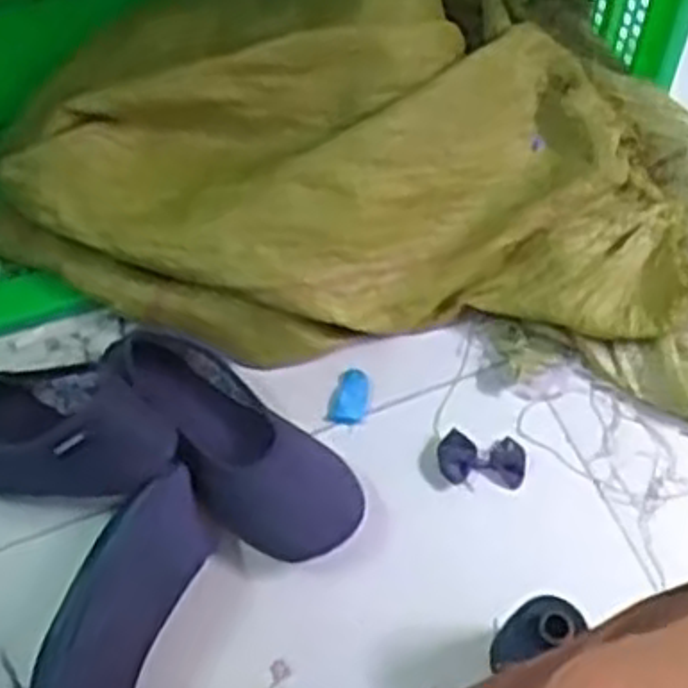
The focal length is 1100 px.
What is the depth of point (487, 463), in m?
0.91
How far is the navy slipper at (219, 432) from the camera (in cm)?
86.5
